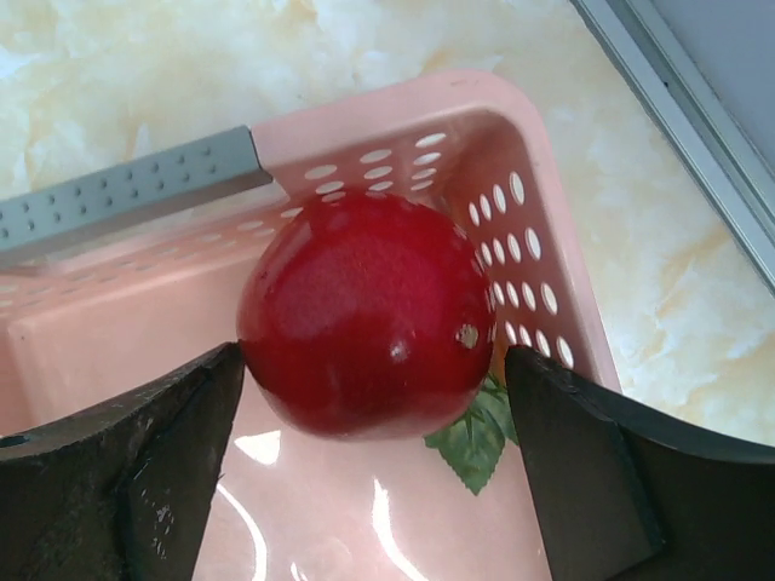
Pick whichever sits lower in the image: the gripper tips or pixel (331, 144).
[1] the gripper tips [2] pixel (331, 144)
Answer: [1]
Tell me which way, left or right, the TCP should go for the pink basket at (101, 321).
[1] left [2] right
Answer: [1]
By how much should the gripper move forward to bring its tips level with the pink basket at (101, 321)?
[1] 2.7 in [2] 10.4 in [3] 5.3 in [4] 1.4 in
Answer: [4]
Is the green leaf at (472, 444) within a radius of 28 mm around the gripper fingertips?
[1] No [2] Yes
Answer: [1]
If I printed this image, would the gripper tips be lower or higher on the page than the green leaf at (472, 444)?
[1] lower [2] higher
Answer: [2]
